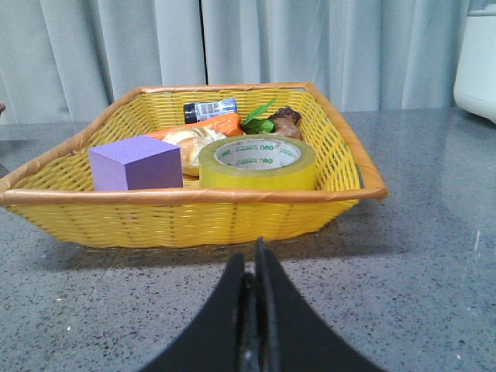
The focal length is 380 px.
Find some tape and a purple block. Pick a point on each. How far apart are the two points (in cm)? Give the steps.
Tape: pixel (264, 162), depth ≈ 40.3 cm
Purple block: pixel (142, 162), depth ≈ 33.1 cm
Offset in the image plane ≈ 11.0 cm
Depth offset = 40.3 - 33.1 = 7.2 cm
Distance = √(offset in the image plane² + depth offset²) = √(11.0² + 7.2²) = 13.1 cm
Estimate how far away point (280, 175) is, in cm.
31.4
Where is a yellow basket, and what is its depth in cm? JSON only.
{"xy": [85, 222], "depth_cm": 29.4}
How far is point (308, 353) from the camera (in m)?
0.064
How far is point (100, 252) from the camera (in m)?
0.320
